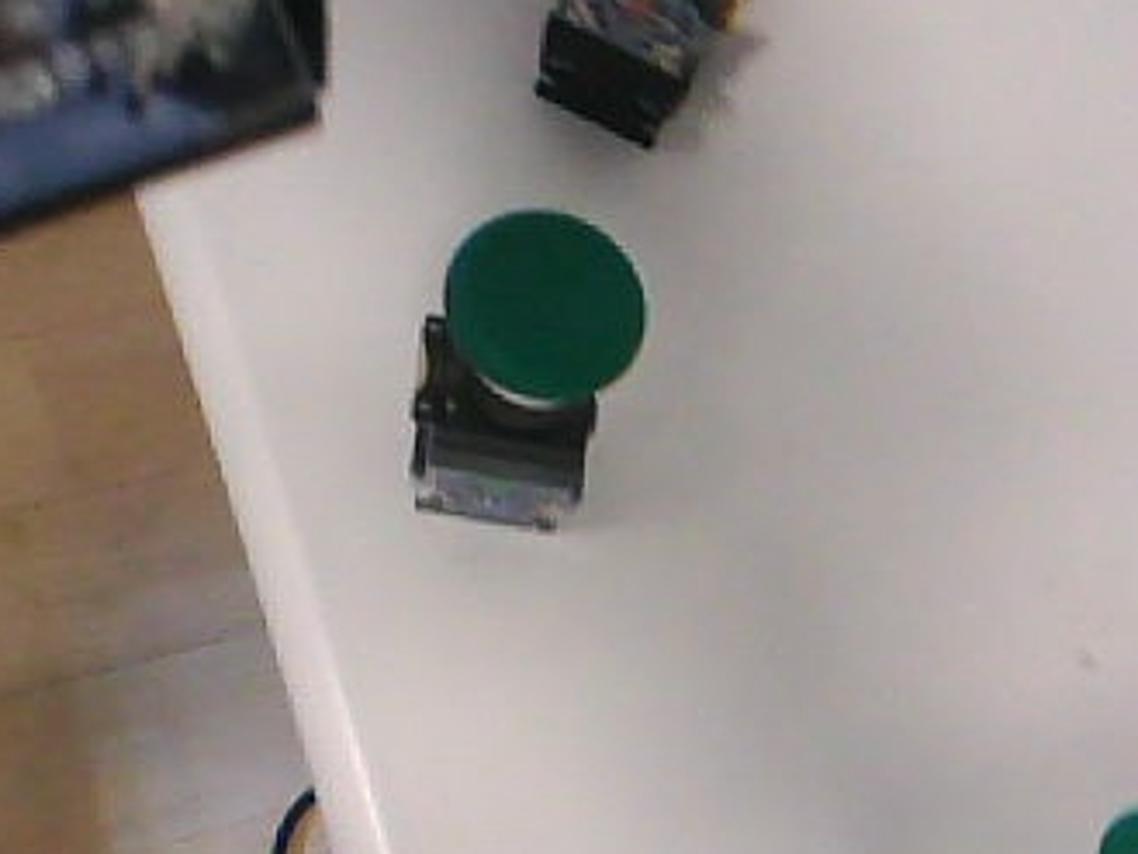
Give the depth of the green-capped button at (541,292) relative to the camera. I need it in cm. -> 31.1 centimetres
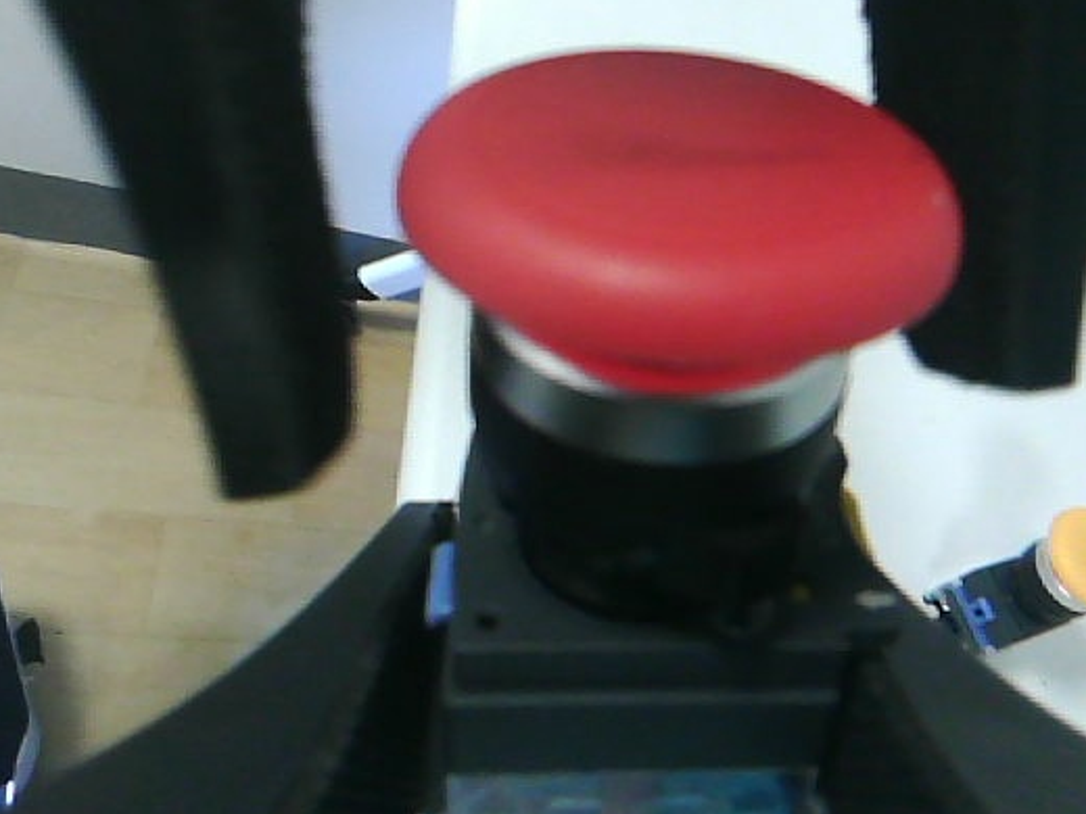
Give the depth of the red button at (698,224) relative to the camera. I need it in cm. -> 5.8 centimetres
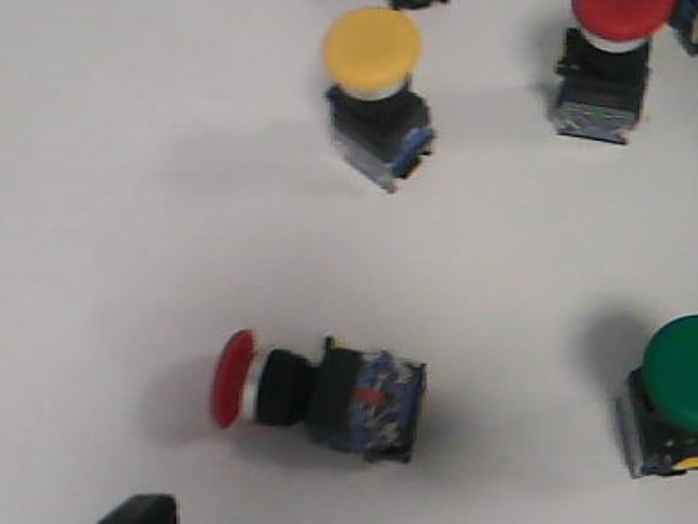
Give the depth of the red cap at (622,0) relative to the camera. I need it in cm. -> 33.5 centimetres
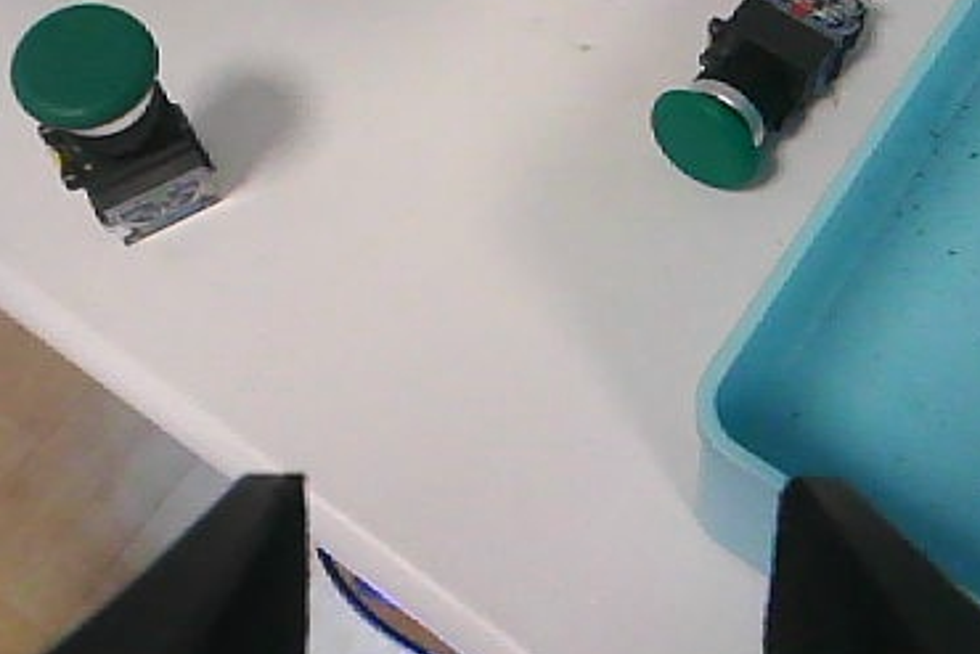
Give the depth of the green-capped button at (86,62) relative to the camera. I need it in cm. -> 34.3 centimetres
